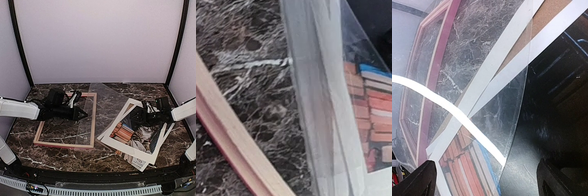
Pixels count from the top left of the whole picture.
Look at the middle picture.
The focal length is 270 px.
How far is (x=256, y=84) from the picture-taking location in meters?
0.232

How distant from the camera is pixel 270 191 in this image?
0.608 feet

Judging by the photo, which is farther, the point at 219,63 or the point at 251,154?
the point at 219,63

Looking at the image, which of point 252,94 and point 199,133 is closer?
point 199,133

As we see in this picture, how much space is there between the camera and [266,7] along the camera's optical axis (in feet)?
0.875

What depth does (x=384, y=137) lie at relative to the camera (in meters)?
0.281

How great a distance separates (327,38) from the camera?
292 mm

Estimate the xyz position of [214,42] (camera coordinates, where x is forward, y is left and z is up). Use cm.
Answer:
(22.5, 7.1, 4.8)

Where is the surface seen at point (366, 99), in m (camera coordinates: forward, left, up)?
(0.287, -0.081, -0.002)

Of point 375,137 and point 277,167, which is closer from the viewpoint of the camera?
point 277,167

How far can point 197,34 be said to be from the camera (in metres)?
0.218

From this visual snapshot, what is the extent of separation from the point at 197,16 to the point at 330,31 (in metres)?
0.150

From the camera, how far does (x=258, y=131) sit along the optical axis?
21.8cm

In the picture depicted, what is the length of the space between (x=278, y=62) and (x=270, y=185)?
117mm

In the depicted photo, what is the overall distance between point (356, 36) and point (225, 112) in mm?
200

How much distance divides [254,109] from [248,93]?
0.015 metres

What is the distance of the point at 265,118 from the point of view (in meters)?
0.225

